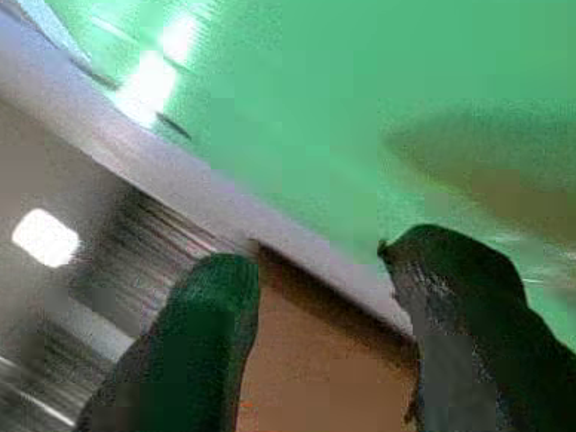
distance camera the point at <524, 357>
Give it in m. 0.066 meters.
Depth to the point at <457, 423>, please. Give it in m. 0.074 meters.
Out of the point at <403, 264> and the point at <149, 364>, which is closer in? The point at <149, 364>.
which is nearer, the point at <398, 135> or the point at <103, 419> The point at <103, 419>.
what depth is the point at <480, 345> at
Give it in m. 0.069 meters.
Length of the straight line joining the point at <149, 364> and the point at <398, 135>? Give it in m. 0.053 meters.
What's the as-the-crow-flies distance from the point at <524, 357> to the point at <403, 264>? Give it in m. 0.031 meters.
Straight-line distance, the point at <480, 345> to the point at <457, 423>? Give it in m. 0.012 meters.
